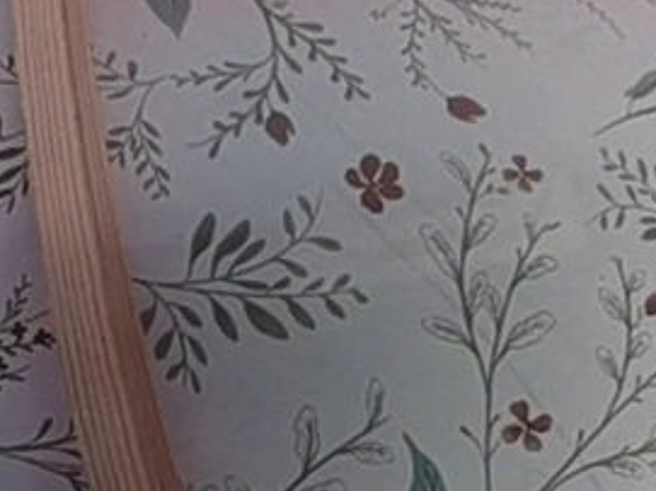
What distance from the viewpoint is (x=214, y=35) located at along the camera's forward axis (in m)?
0.240

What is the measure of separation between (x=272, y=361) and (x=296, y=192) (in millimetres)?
48

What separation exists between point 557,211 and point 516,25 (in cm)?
6.7

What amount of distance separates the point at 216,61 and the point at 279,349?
8.7 centimetres

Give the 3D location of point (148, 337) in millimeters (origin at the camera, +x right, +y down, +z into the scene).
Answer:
(-46, 23, 205)

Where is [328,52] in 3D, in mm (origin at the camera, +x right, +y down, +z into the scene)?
(-1, -58, 244)

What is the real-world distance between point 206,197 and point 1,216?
56mm

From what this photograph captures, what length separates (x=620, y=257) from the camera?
236 millimetres

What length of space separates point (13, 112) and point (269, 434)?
115 millimetres

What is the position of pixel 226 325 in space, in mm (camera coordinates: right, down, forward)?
(-26, 20, 210)

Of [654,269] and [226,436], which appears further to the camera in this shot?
[654,269]

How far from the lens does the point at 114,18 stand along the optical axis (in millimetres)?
237

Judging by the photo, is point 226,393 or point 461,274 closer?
point 226,393

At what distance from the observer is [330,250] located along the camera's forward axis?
222mm

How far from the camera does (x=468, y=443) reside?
0.208m

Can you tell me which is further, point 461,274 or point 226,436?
point 461,274

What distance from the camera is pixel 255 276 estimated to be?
0.707 ft

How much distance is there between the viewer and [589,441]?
21.4 cm

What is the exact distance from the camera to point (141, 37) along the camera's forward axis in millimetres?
236

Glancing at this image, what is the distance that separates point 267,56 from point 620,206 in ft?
0.381

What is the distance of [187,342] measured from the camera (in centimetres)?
20.6
